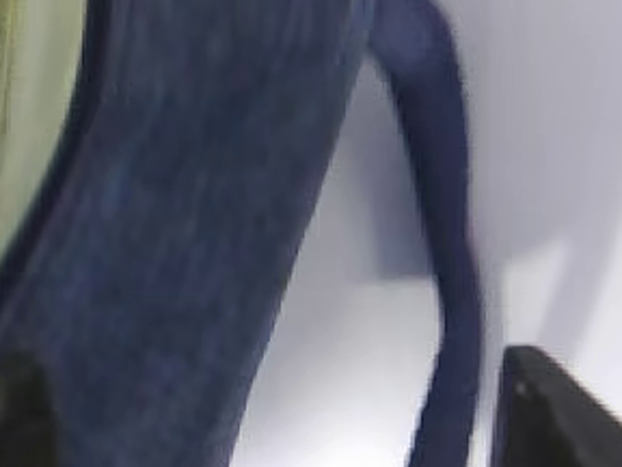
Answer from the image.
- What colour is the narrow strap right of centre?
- Dark navy blue
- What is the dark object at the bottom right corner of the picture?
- Probably a gripper finger
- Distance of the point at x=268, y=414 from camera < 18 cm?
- No.
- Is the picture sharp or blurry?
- The picture is blurry, with little fine detail visible.
